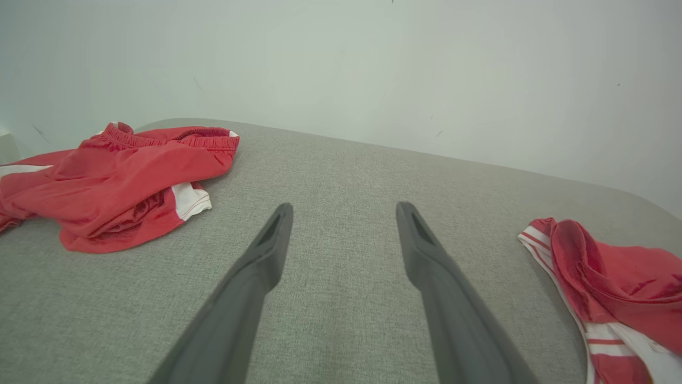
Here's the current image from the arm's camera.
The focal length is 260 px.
Which is more close to camera, the surface at [513, 88] or the surface at [203, 160]?
1. the surface at [513, 88]
2. the surface at [203, 160]
Answer: 2
Depth-wise, which is further back, the surface at [362, 366] or the surface at [202, 65]?
1. the surface at [362, 366]
2. the surface at [202, 65]
Answer: 2
Could you estimate how far the surface at [111, 154] is from the camera?
1. 0.149 meters
2. 0.297 meters
3. 0.591 meters
4. 1.176 meters
Answer: 2
When you look at this picture and think about how far things are from the camera, which would you say is nearer, the surface at [157, 59] or the surface at [551, 282]?
1. the surface at [157, 59]
2. the surface at [551, 282]
Answer: 2
